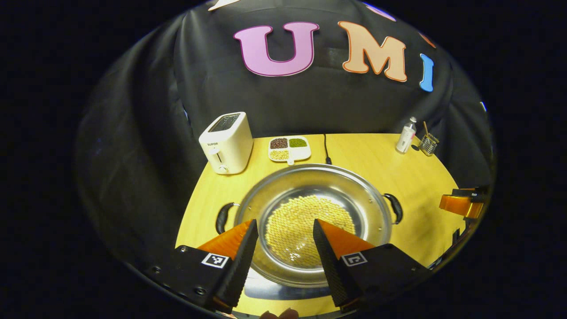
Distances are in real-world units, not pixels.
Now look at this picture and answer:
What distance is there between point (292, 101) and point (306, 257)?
0.550 meters

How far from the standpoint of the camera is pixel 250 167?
1.544 feet

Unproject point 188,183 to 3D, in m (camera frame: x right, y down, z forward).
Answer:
(-0.476, 0.124, 0.583)

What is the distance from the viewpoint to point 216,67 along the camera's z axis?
0.380 metres

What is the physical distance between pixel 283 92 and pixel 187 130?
18.53 inches

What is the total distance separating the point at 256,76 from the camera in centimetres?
42.6

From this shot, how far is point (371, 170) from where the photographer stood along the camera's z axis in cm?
41.9

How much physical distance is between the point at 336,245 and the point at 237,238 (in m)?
0.080

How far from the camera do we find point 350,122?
555mm

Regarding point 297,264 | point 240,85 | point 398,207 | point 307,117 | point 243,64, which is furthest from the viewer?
point 307,117

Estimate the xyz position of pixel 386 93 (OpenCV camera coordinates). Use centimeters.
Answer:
(44.5, -33.5, 42.3)

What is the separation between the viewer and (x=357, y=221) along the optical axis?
0.788ft

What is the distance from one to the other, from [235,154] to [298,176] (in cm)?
21.1

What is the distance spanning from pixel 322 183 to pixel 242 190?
23.0cm

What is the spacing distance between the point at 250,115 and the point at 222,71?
0.822 feet

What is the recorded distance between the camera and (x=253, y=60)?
1.224ft

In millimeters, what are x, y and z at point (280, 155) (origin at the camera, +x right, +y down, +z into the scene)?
(-10, -26, 495)

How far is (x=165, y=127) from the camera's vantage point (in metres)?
0.425

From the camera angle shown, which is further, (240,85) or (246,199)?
(240,85)

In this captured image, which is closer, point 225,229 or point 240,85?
point 225,229

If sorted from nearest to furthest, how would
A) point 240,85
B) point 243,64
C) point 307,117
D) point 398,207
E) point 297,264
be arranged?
point 297,264 → point 398,207 → point 243,64 → point 240,85 → point 307,117

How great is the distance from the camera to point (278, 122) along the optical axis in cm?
56.8

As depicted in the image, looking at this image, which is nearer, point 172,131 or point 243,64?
point 243,64
